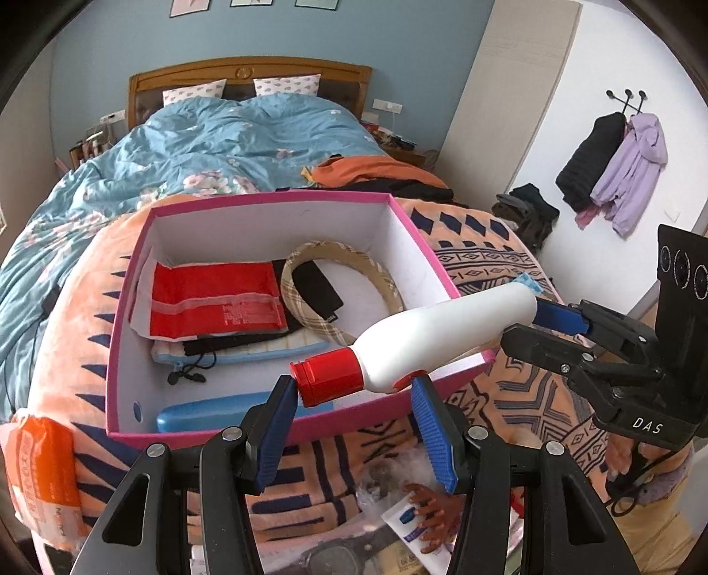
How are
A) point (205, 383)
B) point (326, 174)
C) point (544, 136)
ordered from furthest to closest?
point (544, 136)
point (326, 174)
point (205, 383)

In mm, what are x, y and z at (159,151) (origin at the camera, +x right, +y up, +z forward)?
(-906, 747, 860)

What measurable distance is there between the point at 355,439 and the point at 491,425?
0.556 feet

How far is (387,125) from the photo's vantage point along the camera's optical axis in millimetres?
1842

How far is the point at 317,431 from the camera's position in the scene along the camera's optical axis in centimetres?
19.0

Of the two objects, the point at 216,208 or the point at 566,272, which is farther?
the point at 566,272

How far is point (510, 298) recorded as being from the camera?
0.440ft

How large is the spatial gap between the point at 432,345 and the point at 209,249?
0.288m

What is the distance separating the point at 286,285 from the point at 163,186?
0.712 metres

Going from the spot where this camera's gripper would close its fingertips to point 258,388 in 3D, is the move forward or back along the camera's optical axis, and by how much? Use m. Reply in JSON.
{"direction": "forward", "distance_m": 0.115}

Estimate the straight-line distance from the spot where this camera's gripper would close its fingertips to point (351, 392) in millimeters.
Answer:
10

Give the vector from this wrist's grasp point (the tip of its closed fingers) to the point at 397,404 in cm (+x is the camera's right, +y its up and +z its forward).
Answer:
(3.1, -3.3, 6.0)

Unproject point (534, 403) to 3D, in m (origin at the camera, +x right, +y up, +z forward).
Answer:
(0.254, -0.129, 0.311)

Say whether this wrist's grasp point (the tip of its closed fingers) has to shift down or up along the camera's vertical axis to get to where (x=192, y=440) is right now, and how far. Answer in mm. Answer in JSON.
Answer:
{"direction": "down", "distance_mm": 40}

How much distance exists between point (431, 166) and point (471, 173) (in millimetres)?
482

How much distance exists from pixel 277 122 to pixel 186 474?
1618 millimetres

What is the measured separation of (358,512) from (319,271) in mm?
276

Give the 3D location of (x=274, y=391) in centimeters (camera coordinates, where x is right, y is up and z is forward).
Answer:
(-3.2, -3.2, 10.4)

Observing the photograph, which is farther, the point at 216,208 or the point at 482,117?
the point at 482,117

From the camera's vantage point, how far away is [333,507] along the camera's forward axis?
0.621 feet

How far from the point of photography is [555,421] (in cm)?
30.0

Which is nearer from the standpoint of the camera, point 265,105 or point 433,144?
point 265,105

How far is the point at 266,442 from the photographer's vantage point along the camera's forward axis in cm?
7.7

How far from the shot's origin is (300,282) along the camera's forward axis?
0.318m

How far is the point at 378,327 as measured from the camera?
12.4 centimetres

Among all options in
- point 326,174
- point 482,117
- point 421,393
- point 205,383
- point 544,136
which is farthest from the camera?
point 482,117

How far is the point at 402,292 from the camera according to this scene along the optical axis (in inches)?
13.00
